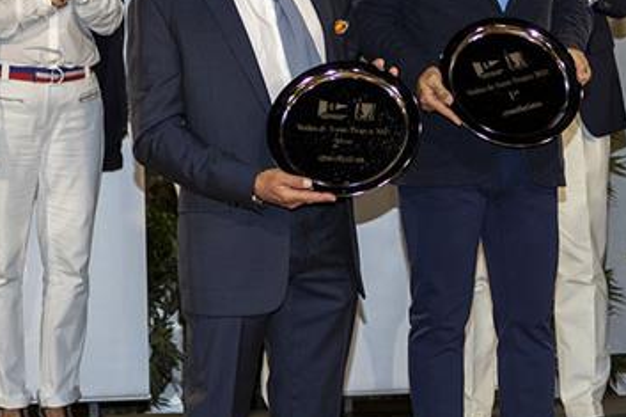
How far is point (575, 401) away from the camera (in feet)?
17.4

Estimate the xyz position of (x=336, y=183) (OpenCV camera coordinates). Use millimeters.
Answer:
(46, -49, 3766)

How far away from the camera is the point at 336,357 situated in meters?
3.97

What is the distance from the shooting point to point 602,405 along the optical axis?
5.60 meters

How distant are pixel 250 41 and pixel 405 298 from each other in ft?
6.87

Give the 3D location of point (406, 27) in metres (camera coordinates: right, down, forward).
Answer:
(0.20, -0.39, 4.08)

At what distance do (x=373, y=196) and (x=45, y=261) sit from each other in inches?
39.8

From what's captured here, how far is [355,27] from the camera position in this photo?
13.4 ft

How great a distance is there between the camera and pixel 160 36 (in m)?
3.87

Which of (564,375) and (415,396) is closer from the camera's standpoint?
(415,396)

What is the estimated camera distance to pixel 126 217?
5.84 meters

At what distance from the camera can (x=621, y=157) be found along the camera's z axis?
6.45 m

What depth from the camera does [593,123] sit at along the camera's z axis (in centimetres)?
520

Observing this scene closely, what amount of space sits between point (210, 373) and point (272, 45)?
68 cm

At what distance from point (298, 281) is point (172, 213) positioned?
2307 millimetres

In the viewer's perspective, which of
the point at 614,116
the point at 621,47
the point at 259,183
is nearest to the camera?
the point at 259,183

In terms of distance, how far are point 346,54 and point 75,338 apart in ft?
6.00

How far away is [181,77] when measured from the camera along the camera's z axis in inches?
153

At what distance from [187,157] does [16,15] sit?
65.4 inches

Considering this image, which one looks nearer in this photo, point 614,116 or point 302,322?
point 302,322

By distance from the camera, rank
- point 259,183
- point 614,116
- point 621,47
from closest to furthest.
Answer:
1. point 259,183
2. point 614,116
3. point 621,47

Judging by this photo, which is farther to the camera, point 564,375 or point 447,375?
point 564,375

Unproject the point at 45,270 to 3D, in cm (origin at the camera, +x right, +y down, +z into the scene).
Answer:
(-77, 18, 553)
